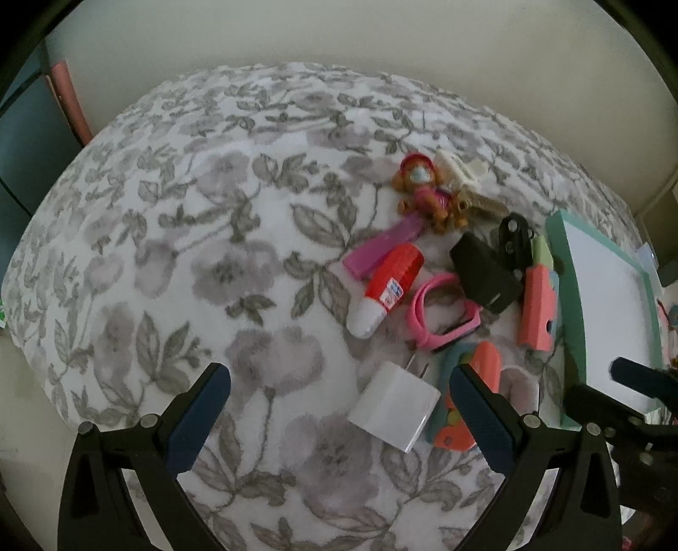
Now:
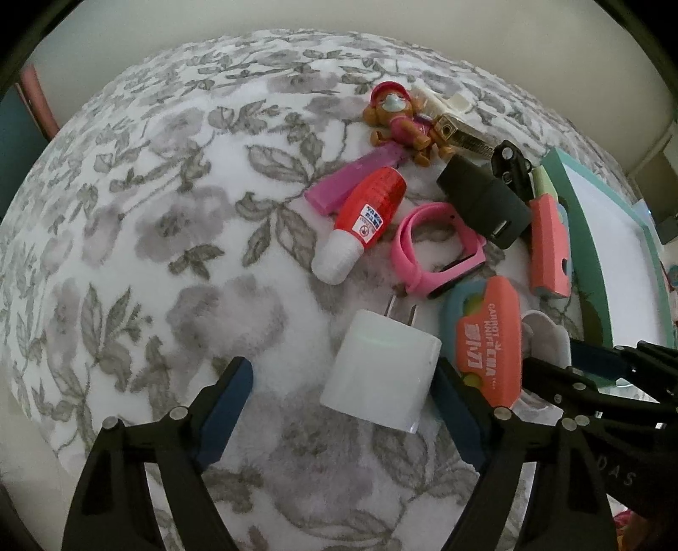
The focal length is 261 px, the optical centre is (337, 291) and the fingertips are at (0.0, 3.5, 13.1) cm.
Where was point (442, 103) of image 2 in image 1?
[462, 172]
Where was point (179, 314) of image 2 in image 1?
[236, 351]
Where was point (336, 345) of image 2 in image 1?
[362, 384]
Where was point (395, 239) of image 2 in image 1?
[411, 305]
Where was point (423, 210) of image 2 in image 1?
[435, 281]
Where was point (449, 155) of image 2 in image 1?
[463, 228]
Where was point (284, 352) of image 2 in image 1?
[322, 387]
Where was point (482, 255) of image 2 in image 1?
[479, 320]
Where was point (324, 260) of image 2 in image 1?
[357, 321]
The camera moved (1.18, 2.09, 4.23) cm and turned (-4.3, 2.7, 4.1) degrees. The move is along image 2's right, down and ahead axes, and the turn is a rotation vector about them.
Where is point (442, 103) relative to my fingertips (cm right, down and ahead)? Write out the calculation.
Match in image 1: (462, 172)
Lens distortion: too large to triangulate
Estimated depth ≈ 16.3 cm
Right of the camera ≈ 8.7 cm
Down from the camera ≈ -15.7 cm
From the fingertips = (right, down, depth) - fingertips = (8.7, -15.7, 16.3) - (0.0, 3.5, 13.1) = (8.7, -19.2, 3.2) cm
Would the fingertips close on that exact spot? no
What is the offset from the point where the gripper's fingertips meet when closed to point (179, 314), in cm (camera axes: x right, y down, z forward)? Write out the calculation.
Match in image 1: (236, 351)
Lens distortion: too large to triangulate
Estimated depth ≈ 12.3 cm
Right of the camera ≈ -8.6 cm
Down from the camera ≈ 1.3 cm
From the fingertips = (right, down, depth) - fingertips = (-8.6, 1.3, 12.3) - (0.0, 3.5, 13.1) = (-8.6, -2.2, -0.8) cm
Would the fingertips close on that exact spot? no
